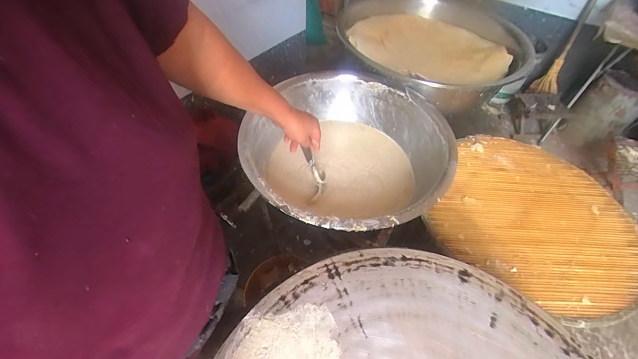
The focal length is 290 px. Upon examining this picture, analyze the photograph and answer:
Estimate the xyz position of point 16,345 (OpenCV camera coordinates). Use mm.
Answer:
(-153, 84, 148)

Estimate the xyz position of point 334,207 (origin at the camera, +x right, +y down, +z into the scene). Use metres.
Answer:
(0.042, 0.077, 0.796)

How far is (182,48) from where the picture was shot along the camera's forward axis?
1.164 feet

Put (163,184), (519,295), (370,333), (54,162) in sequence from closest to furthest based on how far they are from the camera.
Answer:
(54,162) → (163,184) → (370,333) → (519,295)

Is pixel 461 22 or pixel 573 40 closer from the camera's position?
pixel 461 22

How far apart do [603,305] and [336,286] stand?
66.0 cm

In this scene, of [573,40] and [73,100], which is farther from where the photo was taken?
[573,40]

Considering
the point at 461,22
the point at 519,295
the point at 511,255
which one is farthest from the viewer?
the point at 461,22

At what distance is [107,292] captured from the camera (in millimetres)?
195

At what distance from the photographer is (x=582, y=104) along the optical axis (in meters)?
1.69

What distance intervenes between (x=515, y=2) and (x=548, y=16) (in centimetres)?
21.6

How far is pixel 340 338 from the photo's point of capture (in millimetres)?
433

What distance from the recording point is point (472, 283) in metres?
0.51

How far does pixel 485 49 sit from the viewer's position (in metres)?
1.05

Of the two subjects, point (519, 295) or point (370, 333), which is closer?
point (370, 333)

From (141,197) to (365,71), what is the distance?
33.42 inches

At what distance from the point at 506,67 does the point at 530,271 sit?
68.8 cm

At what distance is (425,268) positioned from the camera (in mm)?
519

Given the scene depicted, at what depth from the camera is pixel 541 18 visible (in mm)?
1642

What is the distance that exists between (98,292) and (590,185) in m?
1.18

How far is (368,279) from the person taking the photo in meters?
0.49

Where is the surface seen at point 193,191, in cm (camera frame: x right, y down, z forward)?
(-12.0, 1.1, 27.9)

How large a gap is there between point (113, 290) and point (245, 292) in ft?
2.76
